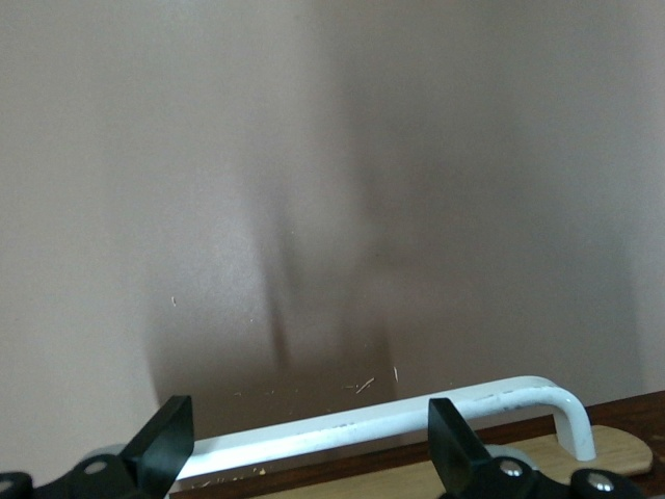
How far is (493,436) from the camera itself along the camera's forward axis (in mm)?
219

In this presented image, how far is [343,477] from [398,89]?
240 millimetres

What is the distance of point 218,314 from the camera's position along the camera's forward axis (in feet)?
0.935

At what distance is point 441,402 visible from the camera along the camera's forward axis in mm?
141

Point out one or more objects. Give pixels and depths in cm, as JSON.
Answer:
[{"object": "handle", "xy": [364, 424], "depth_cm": 15.0}]

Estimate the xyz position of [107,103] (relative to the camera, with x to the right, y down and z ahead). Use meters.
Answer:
(-0.152, -0.100, 0.266)

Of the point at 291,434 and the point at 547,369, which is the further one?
the point at 547,369

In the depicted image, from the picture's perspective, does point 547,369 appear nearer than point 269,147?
No

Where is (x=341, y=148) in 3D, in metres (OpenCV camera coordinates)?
(0.004, -0.073, 0.278)

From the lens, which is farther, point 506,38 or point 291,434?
point 506,38

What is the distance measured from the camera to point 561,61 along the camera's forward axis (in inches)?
10.99

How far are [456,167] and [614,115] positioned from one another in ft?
0.393

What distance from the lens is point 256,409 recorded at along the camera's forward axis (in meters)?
0.293

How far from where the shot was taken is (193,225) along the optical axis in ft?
0.911

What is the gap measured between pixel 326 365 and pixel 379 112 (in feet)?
0.598

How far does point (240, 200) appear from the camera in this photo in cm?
27.8

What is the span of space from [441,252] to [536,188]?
82 mm

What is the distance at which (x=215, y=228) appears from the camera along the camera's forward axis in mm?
279
